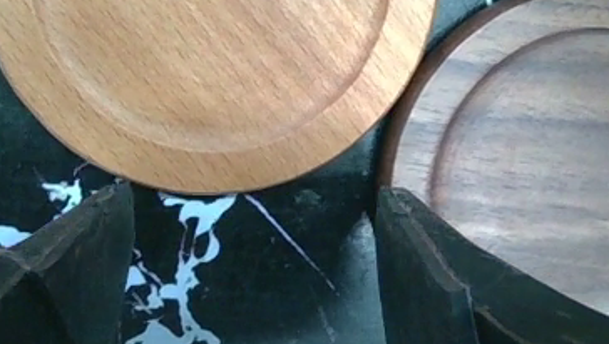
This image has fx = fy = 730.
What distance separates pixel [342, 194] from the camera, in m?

That's 0.161 m.

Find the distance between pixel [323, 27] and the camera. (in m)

0.143 m, roughly.

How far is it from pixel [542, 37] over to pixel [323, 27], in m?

Just about 0.047 m.

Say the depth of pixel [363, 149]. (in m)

I'd estimate 0.159 m.

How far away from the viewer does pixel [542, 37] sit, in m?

The camera is 0.152 m from pixel [542, 37].

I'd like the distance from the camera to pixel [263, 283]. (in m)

That's 0.163 m.

